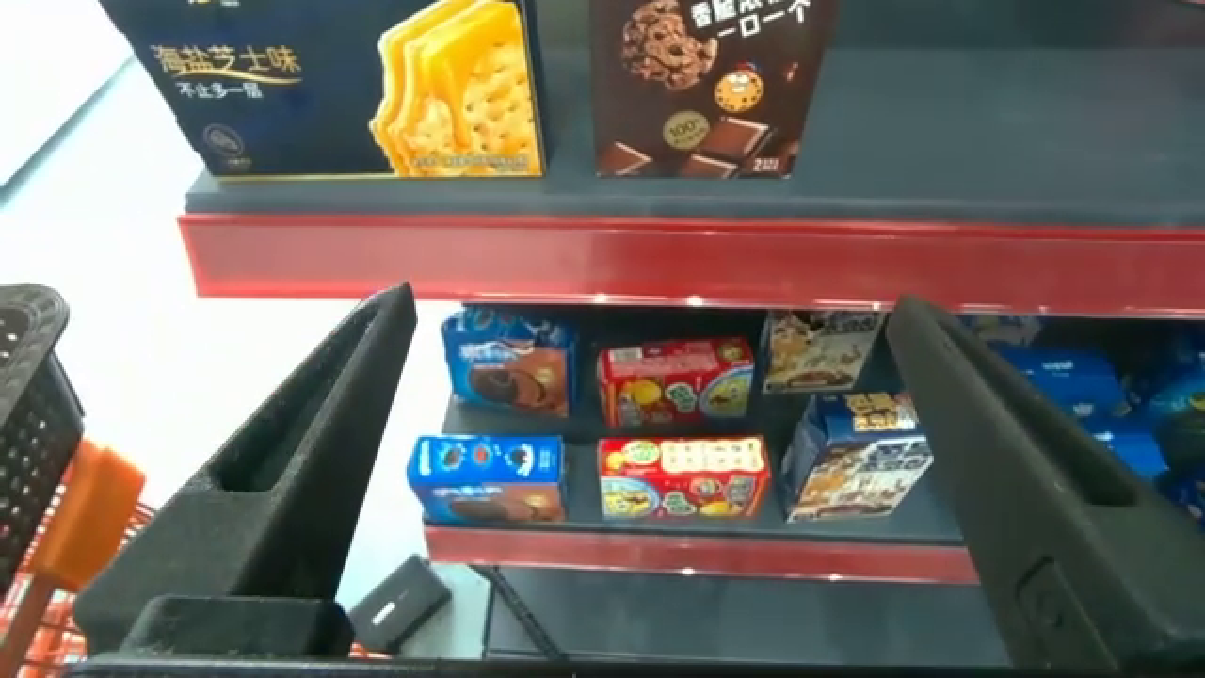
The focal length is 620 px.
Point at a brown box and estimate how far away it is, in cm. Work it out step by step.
Pixel: (705, 64)
Opposite edges: (594, 89), (812, 89)
Span in the image = 812 - 594 = 218 px
Actual span: about 8.5 cm
Distance = focal length * actual span / span in the image = 620 * 8.5 / 218 = 24.2 cm
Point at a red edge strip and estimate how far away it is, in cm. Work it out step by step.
Pixel: (550, 260)
Opposite edges: (691, 304), (692, 219)
Span in the image = sqrt((692 - 691)^2 + (304 - 219)^2) = 85 px
Actual span: about 3.8 cm
Distance = focal length * actual span / span in the image = 620 * 3.8 / 85 = 27.7 cm
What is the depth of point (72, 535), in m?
0.30
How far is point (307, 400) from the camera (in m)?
0.09
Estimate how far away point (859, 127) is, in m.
0.29
